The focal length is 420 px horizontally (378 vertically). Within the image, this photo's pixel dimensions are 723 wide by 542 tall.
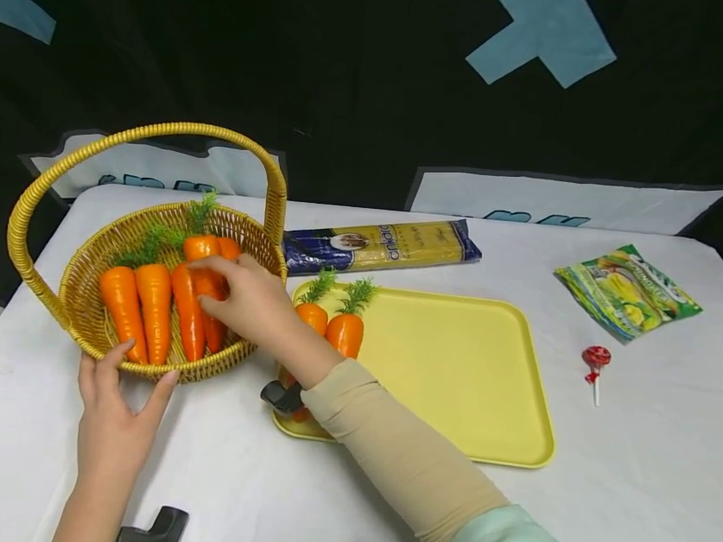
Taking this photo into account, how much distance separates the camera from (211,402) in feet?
1.492

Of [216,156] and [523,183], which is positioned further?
[523,183]

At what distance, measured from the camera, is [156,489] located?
40.0 centimetres

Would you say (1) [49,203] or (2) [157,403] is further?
(1) [49,203]

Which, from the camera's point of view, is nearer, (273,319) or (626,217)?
(273,319)

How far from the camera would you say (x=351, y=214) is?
2.187ft

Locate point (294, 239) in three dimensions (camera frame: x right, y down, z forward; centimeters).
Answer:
(-9.5, -4.9, 58.7)

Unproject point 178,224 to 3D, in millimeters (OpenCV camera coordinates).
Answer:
(-245, -70, 535)

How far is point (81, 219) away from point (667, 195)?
33.53 inches

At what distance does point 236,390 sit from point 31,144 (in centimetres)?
44.8

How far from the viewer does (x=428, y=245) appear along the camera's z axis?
61.4 cm

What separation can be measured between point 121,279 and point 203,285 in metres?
0.117

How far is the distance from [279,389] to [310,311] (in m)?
0.116

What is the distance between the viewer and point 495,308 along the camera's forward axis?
0.584 m

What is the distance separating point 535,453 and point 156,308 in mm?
455

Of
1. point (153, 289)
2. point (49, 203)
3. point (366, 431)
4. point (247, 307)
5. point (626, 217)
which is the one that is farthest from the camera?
point (626, 217)

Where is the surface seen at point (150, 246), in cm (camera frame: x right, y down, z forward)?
(-26.8, -3.5, 50.6)

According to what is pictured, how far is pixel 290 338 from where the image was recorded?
0.383 meters

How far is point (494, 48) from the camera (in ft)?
1.464

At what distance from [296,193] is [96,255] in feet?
0.979

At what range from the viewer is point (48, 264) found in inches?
20.50

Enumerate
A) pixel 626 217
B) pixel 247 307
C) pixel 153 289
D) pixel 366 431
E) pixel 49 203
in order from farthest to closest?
pixel 626 217, pixel 49 203, pixel 153 289, pixel 247 307, pixel 366 431

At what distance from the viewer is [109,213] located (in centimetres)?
60.3
